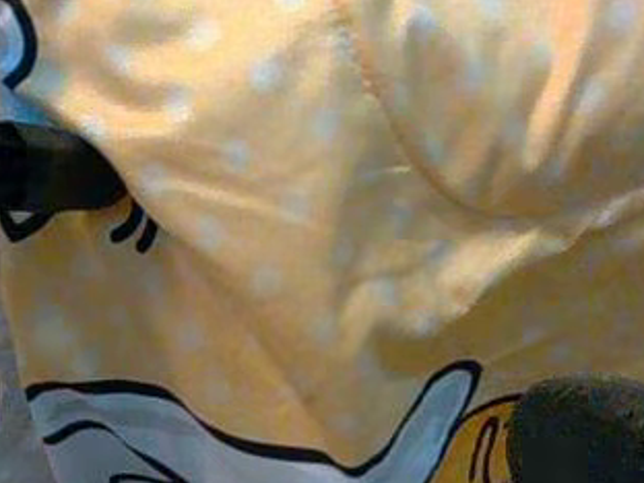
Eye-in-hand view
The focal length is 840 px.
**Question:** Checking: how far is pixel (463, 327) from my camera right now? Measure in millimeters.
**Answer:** 331 mm

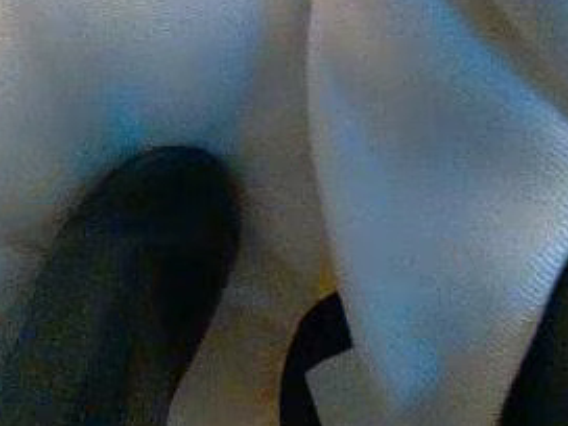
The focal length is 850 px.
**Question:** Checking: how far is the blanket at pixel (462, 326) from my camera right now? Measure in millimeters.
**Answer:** 73 mm

